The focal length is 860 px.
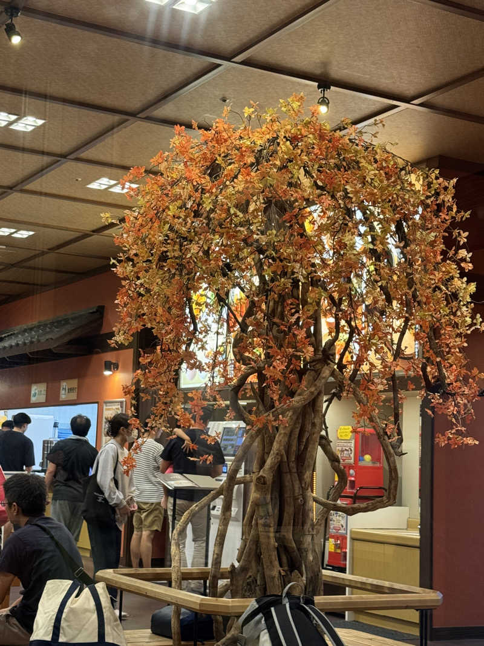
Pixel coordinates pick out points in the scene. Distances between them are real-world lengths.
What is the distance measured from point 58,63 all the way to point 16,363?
1519mm

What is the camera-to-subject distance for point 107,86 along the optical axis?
4.58 metres

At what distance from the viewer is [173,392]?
2.81 m

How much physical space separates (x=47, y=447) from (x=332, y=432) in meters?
1.49

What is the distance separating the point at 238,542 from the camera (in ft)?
10.3

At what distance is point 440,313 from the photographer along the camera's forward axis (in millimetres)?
2877

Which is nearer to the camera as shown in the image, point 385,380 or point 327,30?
point 385,380

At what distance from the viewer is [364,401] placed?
278 centimetres

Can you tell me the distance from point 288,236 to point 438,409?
0.84 metres

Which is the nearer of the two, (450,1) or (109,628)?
(109,628)

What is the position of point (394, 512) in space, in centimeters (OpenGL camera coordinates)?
(99, -123, -564)

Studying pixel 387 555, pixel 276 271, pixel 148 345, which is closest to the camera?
pixel 276 271

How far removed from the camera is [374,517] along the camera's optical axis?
18.3 feet

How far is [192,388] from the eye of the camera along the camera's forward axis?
312 cm

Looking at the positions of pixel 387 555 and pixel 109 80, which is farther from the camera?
pixel 387 555

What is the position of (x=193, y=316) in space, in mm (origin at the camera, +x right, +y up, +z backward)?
(-159, 20, -2824)

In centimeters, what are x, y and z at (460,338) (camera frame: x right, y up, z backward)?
(75, -5, -296)

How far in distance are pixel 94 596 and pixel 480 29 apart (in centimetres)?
300

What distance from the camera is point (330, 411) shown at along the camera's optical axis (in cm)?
466

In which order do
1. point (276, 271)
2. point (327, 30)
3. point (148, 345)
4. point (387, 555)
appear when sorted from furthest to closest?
point (387, 555) > point (327, 30) > point (148, 345) > point (276, 271)

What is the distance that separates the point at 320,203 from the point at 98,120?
2547 mm

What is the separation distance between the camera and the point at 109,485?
182 inches

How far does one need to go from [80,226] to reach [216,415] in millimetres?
1520
